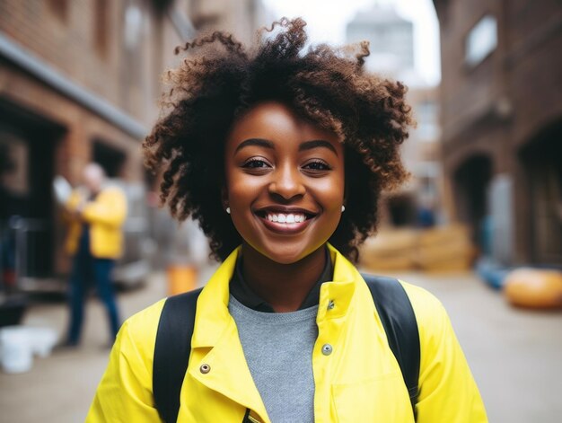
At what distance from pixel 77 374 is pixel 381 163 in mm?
3886

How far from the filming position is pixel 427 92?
97.2 feet

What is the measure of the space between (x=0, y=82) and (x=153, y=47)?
322 inches

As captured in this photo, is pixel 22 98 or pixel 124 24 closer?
pixel 22 98

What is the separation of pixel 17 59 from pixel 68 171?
2.17m

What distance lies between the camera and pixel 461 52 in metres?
14.8

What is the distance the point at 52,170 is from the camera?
8.39m

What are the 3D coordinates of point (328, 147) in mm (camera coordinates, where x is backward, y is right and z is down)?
(-1485, 134, -181)

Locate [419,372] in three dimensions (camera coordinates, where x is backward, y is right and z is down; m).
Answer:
(-1.37, 0.36, 0.42)

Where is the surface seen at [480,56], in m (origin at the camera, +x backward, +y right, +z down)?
(-13.34, 5.10, -3.97)

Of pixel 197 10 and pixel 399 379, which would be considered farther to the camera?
pixel 197 10

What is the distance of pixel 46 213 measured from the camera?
850 centimetres

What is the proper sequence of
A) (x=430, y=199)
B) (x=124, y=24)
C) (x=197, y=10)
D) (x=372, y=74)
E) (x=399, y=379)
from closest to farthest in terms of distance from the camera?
(x=399, y=379) < (x=372, y=74) < (x=124, y=24) < (x=430, y=199) < (x=197, y=10)

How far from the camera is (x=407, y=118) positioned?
173 cm

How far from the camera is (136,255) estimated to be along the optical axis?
9859 mm

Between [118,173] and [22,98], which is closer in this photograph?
[22,98]

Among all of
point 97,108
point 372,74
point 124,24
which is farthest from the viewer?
point 124,24

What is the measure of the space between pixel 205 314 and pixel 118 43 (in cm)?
1060

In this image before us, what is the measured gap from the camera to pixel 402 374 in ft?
4.44

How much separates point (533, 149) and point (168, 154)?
10.6 m

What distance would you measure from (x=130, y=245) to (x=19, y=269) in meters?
2.21

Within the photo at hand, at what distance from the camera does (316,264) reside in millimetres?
1589

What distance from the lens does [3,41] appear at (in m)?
6.19
